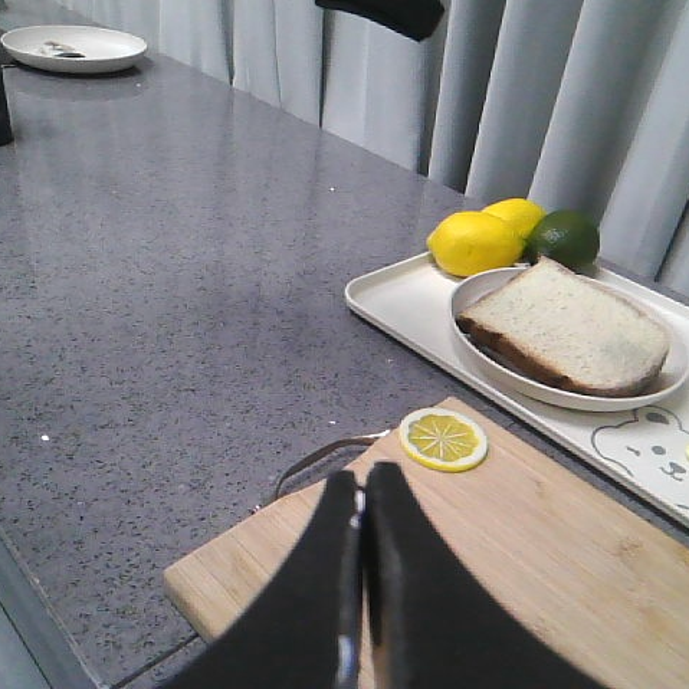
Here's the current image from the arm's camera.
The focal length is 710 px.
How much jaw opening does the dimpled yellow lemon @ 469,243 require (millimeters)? 80 mm or so.
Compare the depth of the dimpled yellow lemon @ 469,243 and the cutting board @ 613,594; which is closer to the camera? The cutting board, I think.
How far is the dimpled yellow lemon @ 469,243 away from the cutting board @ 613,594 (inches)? I get 14 in.
